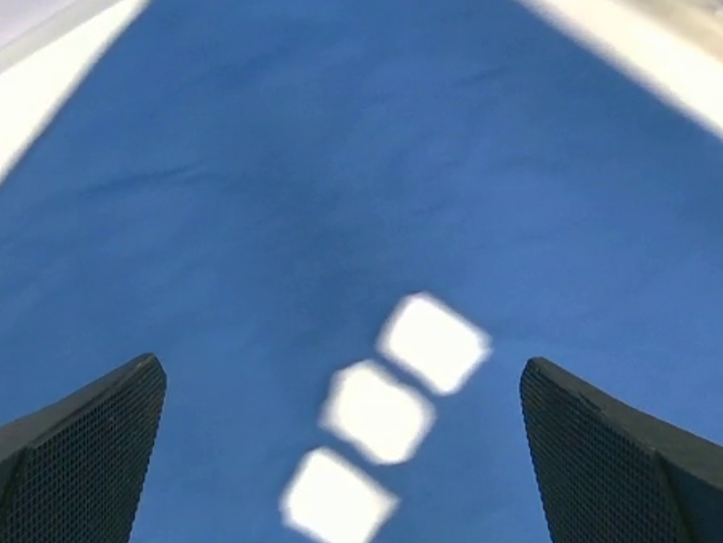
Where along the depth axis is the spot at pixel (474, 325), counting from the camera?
roughly 48.1 cm
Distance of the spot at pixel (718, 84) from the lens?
roughly 51.6 cm
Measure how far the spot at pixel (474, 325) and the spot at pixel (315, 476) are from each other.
roughly 16.3 cm
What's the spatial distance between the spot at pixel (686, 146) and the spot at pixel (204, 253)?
roughly 39.0 cm
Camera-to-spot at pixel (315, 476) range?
roughly 45.0 cm
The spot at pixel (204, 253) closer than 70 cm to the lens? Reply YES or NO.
YES
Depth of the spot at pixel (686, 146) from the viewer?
roughly 50.5 cm
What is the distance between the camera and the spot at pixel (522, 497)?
roughly 46.7 cm
